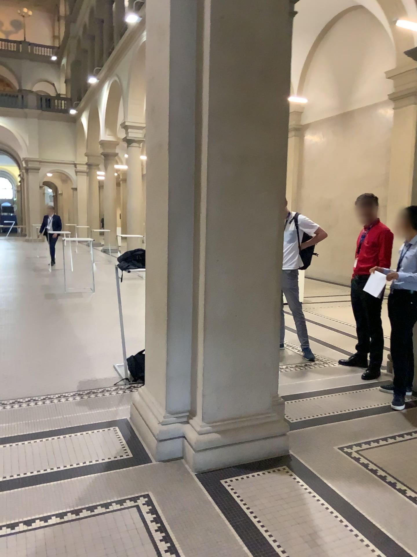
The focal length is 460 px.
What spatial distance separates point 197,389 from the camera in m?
3.06

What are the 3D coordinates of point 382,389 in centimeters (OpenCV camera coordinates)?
(163, 109, 431)

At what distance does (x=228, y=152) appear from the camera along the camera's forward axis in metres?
2.86

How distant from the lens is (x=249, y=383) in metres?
3.12

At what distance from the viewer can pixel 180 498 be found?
262 centimetres

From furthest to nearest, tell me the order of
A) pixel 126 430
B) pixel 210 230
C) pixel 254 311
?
pixel 126 430 → pixel 254 311 → pixel 210 230

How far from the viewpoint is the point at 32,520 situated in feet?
7.92

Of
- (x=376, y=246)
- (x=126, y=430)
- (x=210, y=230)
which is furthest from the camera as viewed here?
(x=376, y=246)

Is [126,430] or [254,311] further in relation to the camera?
[126,430]

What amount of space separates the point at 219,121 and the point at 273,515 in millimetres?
2262

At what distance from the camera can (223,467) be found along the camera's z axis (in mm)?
2949

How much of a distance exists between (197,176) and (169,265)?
2.07 feet

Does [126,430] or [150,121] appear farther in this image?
[126,430]

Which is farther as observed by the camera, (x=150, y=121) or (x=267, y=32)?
(x=150, y=121)

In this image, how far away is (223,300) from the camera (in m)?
2.97

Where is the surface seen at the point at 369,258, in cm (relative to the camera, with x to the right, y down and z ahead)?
(164, -14, 469)

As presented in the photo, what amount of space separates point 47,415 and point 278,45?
3.20 meters

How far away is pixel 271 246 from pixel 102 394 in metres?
2.09

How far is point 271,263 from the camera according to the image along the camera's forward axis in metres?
3.20

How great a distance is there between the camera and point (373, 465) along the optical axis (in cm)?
299

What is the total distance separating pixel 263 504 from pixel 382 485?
77cm

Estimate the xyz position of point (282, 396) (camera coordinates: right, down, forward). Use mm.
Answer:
(670, 1106, 4148)

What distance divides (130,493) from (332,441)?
4.88 feet
